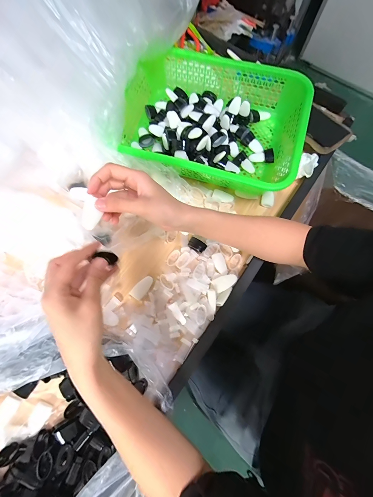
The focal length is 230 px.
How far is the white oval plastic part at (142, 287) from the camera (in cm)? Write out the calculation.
Edge pixels: (152, 277), (132, 298)
True size ≈ 5.0 cm
Apparent size = √((152 - 132)² + (298 - 277)²) = 29 px
Distance = focal length × true size / apparent size = 230 × 5.0 / 29 = 39.7 cm
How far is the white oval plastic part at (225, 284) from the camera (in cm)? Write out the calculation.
Edge pixels: (213, 289), (236, 276)
True size ≈ 4.6 cm
Apparent size = √((236 - 213)² + (289 - 276)²) = 26 px
Distance = focal length × true size / apparent size = 230 × 4.6 / 26 = 40.7 cm
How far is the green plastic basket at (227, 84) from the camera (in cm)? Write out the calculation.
Edge pixels: (125, 101), (305, 137)
True size ≈ 37.3 cm
Apparent size = √((305 - 125)² + (137 - 101)²) = 184 px
Distance = focal length × true size / apparent size = 230 × 37.3 / 184 = 46.6 cm
